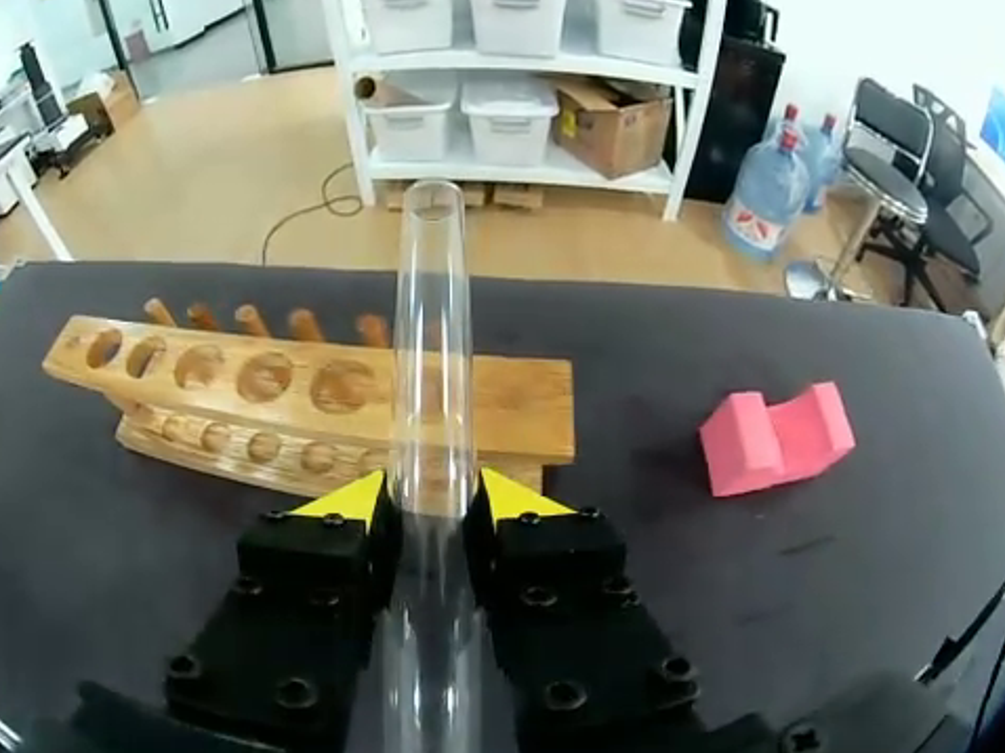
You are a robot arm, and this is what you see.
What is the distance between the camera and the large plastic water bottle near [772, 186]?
roughly 44.8 in
